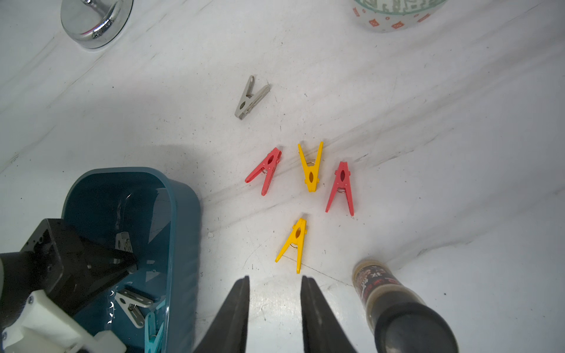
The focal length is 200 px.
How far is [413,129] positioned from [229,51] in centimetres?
26.4

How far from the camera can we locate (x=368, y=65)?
24.1 cm

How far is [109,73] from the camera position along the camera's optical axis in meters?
0.35

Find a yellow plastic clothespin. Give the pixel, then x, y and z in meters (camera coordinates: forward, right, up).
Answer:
(295, 241), at (0.222, 0.021, -0.068)

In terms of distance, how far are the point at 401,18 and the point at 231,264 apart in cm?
30.5

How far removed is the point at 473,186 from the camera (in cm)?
20.0

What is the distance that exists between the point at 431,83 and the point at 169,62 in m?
0.37

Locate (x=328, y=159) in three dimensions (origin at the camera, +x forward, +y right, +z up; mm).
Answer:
(237, 62, 19)

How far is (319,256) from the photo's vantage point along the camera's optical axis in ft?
0.74

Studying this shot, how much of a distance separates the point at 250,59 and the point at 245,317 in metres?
0.29

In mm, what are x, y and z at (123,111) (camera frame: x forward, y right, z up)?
(326, -253, 101)

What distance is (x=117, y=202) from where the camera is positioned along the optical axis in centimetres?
29.2

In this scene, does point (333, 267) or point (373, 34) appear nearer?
point (333, 267)

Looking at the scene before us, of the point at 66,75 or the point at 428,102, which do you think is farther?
the point at 66,75

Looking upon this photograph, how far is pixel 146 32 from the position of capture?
0.34 meters

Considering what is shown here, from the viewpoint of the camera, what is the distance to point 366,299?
0.15 metres

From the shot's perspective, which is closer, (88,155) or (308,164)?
(308,164)

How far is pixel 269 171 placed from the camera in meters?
0.24
